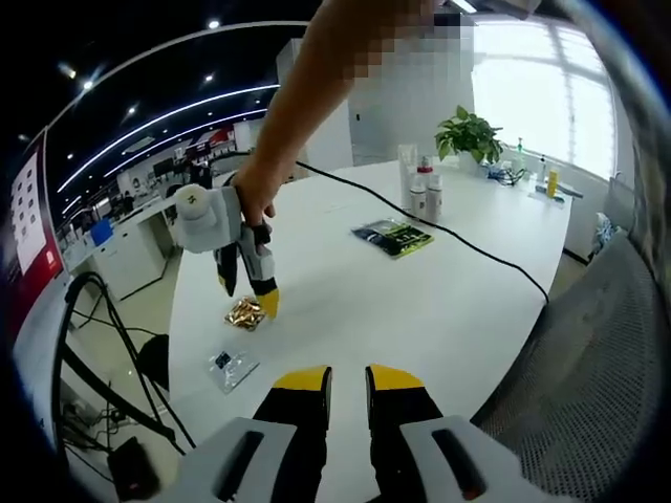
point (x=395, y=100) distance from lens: 94.0 inches
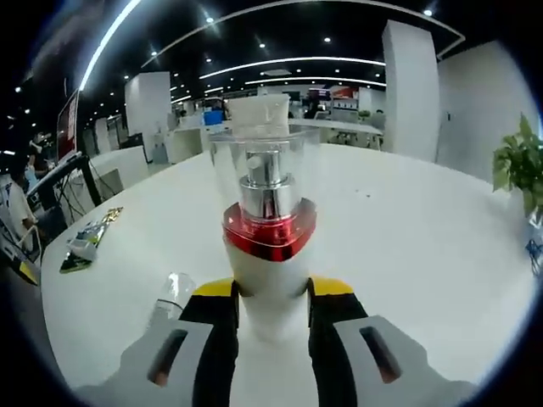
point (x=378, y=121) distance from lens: 118.9 inches
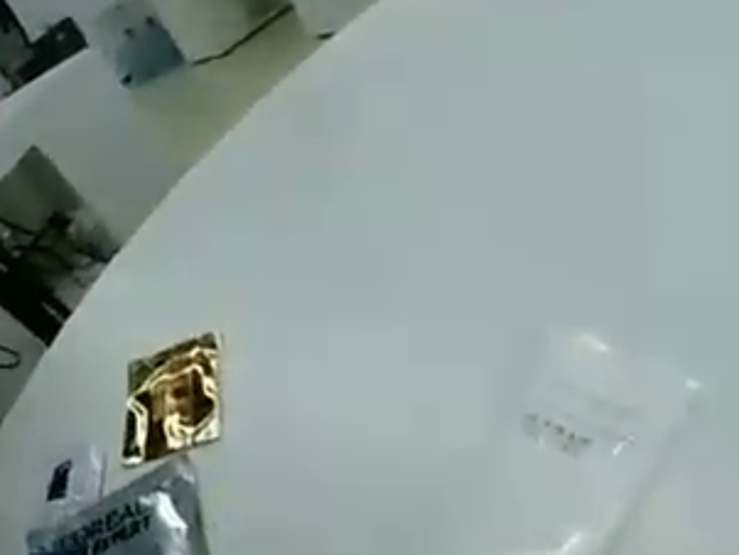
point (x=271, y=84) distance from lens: 98.1 inches
